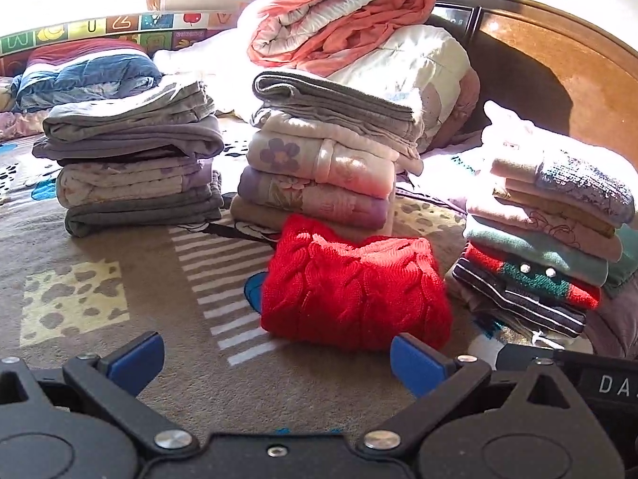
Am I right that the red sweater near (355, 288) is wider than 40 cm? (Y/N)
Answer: N
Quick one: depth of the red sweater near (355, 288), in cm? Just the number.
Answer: 33.3
